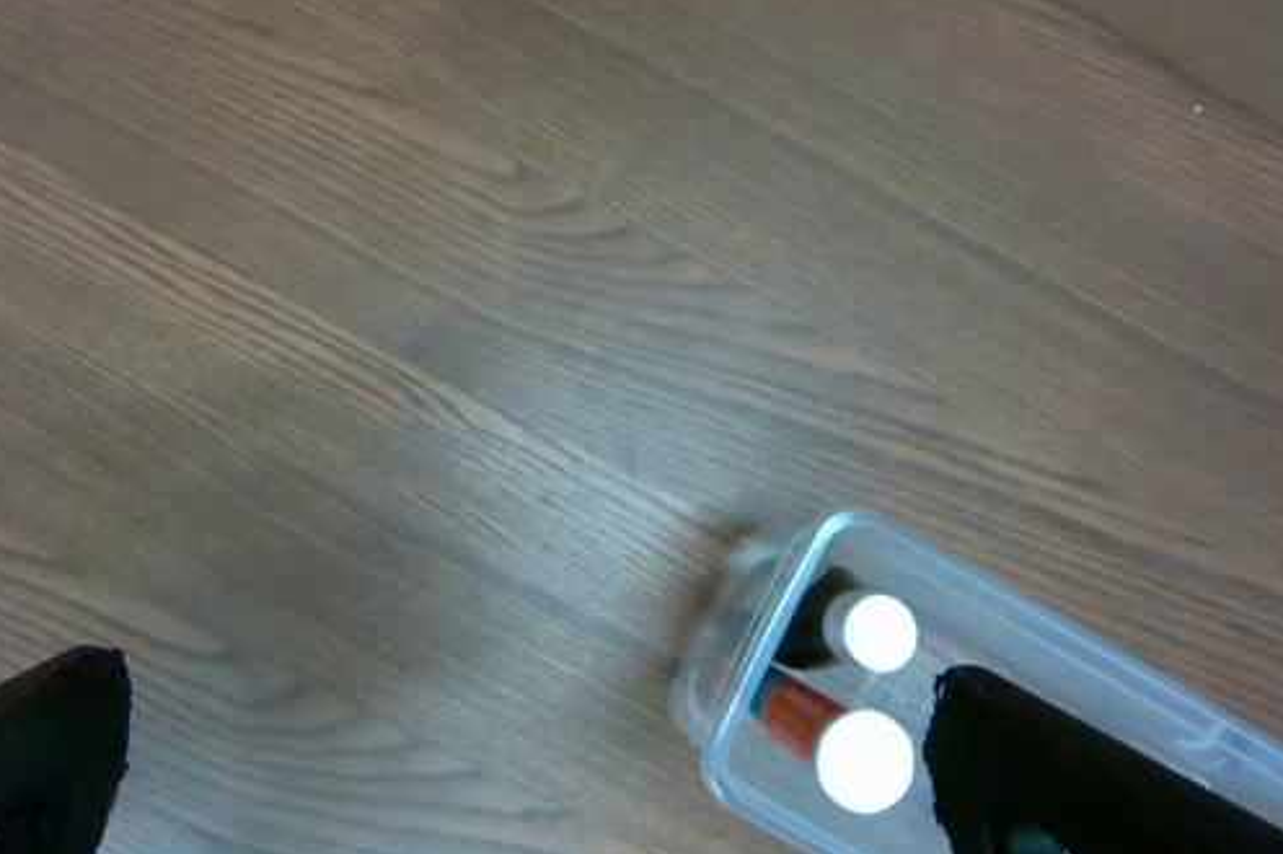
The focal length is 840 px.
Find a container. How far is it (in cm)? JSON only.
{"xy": [984, 627], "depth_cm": 44.4}
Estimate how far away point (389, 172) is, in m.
0.438
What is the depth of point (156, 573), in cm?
40.1
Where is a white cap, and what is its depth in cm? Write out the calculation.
Position in the image: (865, 749)
Endpoints: (829, 796), (899, 726)
Size in pixels = √((899 - 829)² + (796 - 726)²) = 99 px
Physical size ≈ 3.5 cm
Distance from the camera = focal length · physical size / size in pixels = 840 · 3.5 / 99 = 29.7 cm
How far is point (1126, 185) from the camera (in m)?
0.491
